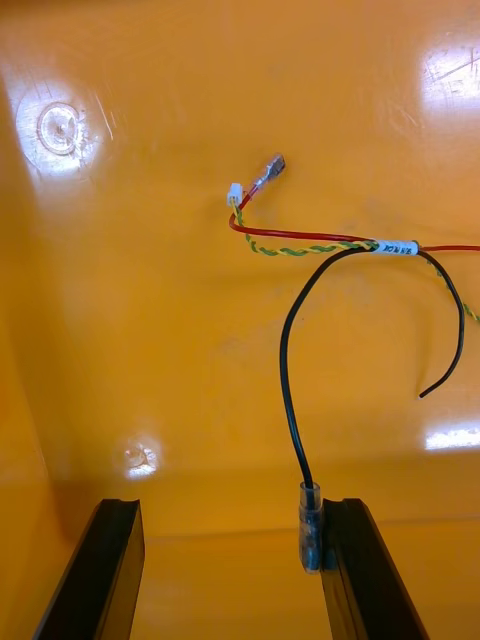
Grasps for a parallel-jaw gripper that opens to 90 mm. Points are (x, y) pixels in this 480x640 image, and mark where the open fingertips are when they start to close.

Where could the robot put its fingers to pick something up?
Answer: [[263, 420], [320, 409]]

